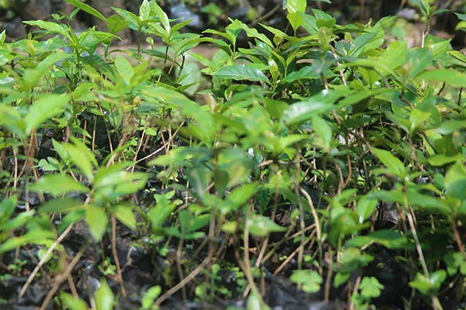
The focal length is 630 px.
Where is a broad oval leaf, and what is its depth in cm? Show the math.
Location: (241, 73)
Endpoints: (212, 72), (268, 78)
Span in the image = sqrt((268 - 212)^2 + (78 - 72)^2) = 56 px
Real span ≈ 8.9 cm
Depth = focal length * real span / span in the image = 630 * 8.9 / 56 = 100.1 cm
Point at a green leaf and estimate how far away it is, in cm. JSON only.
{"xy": [448, 78], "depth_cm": 83.8}
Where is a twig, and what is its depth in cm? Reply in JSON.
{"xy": [52, 293], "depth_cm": 79.4}
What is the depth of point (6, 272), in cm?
87.3
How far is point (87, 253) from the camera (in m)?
0.96
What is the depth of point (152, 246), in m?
0.90
